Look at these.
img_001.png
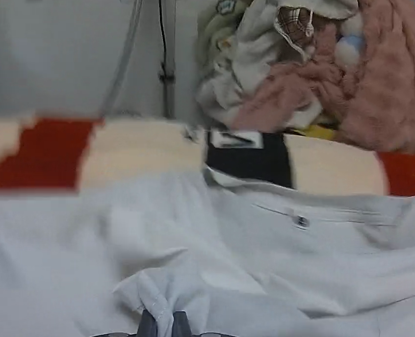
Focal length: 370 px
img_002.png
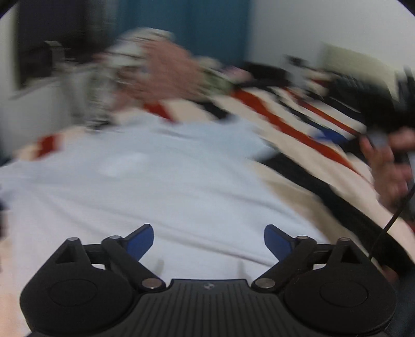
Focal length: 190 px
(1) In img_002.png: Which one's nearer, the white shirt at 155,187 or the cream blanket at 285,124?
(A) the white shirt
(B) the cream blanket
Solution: A
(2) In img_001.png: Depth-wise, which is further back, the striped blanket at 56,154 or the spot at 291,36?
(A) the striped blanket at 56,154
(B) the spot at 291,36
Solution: B
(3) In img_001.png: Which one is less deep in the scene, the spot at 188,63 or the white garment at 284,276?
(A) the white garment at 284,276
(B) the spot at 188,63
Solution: A
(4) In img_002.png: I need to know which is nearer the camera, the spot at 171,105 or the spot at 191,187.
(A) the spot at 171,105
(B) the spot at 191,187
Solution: B
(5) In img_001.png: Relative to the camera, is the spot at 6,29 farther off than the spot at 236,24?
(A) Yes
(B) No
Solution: A
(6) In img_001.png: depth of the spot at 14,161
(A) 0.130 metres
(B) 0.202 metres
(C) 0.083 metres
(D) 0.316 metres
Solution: D
